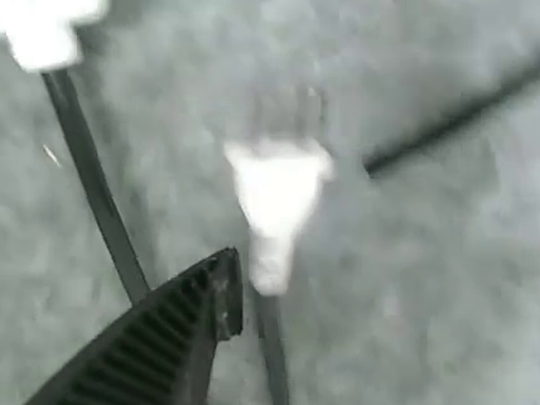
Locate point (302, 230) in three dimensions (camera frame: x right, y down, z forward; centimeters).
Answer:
(0.9, 0.8, 16.1)

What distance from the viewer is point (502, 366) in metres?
0.208

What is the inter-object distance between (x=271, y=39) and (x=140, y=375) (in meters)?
0.083

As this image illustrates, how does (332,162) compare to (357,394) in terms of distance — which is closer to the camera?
(332,162)

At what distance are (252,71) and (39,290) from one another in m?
0.077

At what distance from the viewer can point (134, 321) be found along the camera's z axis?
10.3 centimetres

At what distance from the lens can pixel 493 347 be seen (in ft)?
0.666

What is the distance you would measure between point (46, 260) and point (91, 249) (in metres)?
0.011

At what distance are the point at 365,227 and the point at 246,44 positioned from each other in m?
0.065

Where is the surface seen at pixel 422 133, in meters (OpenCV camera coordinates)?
(0.043, -0.019, 0.159)

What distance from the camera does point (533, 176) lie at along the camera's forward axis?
177 millimetres

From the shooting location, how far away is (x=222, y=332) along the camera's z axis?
0.121 m

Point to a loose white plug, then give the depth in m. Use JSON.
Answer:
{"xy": [276, 183], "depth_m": 0.146}

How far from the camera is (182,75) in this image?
13.4cm

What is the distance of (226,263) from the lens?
4.82 inches

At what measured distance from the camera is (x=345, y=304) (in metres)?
0.177

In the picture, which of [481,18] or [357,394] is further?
[357,394]

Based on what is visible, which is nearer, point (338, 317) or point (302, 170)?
point (302, 170)
